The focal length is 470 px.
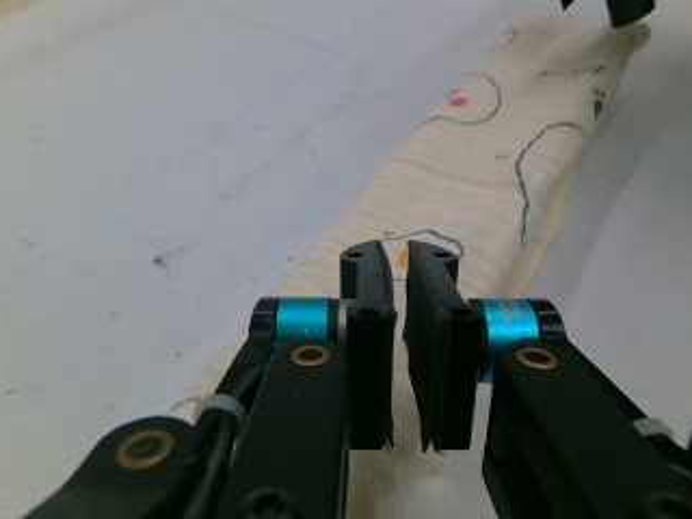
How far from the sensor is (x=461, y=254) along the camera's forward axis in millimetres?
162

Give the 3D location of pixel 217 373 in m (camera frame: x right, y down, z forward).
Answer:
(-0.041, 0.036, 0.151)

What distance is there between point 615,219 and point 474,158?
0.070 meters

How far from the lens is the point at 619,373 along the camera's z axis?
0.525 feet

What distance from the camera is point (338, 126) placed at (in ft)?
0.789

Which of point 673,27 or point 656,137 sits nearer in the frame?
point 656,137

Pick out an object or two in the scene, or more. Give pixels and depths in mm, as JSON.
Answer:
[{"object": "cloth", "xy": [494, 163], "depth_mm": 186}]

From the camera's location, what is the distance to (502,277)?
161 millimetres

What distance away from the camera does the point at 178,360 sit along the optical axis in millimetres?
163

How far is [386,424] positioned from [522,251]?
0.113m

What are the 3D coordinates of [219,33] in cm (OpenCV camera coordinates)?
(-8.1, -14.4, 29.9)

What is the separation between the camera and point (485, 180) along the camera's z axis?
0.181 metres

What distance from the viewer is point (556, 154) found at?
0.188 meters

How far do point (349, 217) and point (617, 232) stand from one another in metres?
0.115

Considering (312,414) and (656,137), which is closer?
(312,414)

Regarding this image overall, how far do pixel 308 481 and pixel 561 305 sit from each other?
0.501 ft

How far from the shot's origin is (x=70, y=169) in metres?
0.221

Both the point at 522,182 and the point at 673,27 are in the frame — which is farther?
the point at 673,27
